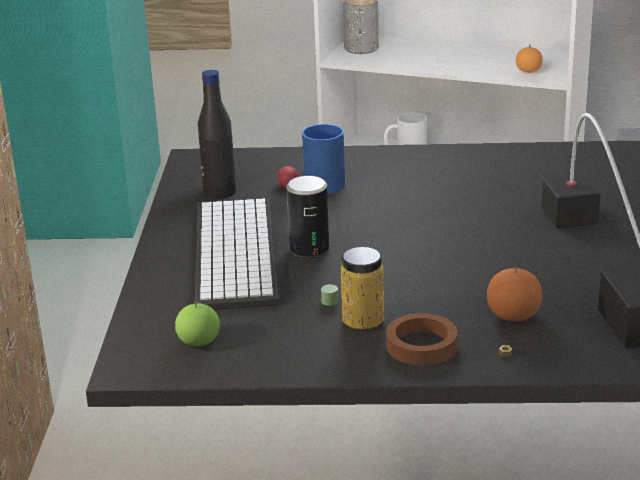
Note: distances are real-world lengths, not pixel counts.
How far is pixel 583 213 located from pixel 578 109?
945 millimetres

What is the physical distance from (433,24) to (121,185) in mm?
972

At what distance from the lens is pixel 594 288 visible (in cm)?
192.9

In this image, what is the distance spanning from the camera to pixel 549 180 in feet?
7.03

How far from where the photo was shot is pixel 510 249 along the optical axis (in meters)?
2.05

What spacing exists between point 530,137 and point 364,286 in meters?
1.51

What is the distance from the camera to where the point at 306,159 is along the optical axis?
2250 mm

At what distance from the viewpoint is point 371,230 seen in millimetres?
2130

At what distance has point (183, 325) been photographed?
5.878 ft

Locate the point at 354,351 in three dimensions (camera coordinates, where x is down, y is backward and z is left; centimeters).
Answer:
(16.0, -179.5, -5.0)

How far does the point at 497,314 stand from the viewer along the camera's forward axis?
72.33 inches

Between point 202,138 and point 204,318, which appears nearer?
point 204,318

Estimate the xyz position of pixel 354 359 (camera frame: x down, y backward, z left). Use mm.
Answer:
(170, -1776, -49)

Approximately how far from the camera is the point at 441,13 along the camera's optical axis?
3133mm

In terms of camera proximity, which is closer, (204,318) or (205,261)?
(204,318)

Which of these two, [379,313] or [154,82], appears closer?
[379,313]

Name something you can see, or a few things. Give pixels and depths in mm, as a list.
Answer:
- can (308, 216): 2009 mm
- keyboard (235, 255): 2038 mm

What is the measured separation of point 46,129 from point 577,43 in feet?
4.73
